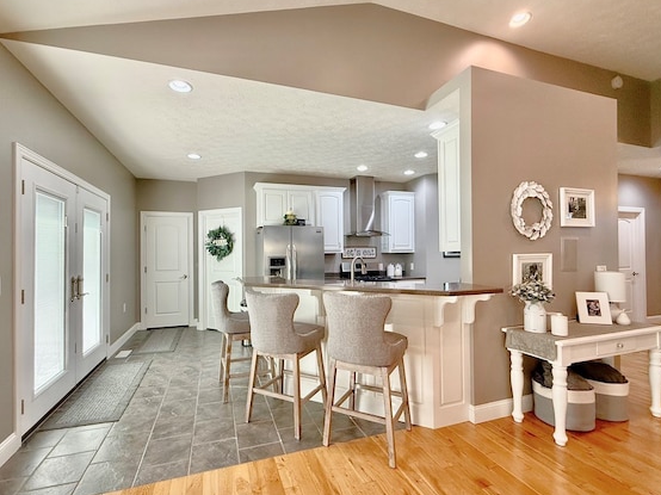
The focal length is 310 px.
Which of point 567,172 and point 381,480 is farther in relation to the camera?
point 567,172

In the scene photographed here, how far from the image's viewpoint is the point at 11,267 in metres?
1.98

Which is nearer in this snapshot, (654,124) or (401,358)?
(401,358)

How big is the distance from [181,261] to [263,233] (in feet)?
6.30

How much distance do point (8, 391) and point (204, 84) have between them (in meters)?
2.61

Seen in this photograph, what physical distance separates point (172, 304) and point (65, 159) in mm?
3301

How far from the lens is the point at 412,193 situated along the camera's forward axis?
5994mm

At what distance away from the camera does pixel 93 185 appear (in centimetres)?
345

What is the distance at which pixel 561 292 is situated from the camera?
9.31 feet

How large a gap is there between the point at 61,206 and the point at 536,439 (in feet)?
14.0

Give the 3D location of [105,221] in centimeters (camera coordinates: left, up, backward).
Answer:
(286, 33, -381)

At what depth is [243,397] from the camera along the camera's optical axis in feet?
9.24

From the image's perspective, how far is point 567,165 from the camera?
9.44 feet

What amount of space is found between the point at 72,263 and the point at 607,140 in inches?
204

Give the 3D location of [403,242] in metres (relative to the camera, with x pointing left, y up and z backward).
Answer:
(-1.35, 0.09, -5.92)

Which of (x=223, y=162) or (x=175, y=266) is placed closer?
(x=223, y=162)

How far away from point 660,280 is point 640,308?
2.24 ft

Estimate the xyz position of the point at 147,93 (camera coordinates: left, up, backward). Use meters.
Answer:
(1.59, 1.33, -2.63)

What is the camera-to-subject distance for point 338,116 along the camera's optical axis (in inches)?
125

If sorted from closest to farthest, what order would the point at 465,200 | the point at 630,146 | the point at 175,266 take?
the point at 465,200 → the point at 630,146 → the point at 175,266

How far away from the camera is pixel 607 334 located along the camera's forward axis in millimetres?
2350

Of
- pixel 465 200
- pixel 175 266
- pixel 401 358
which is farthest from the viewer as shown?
pixel 175 266

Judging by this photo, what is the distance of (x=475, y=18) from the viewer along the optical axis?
3.02 metres
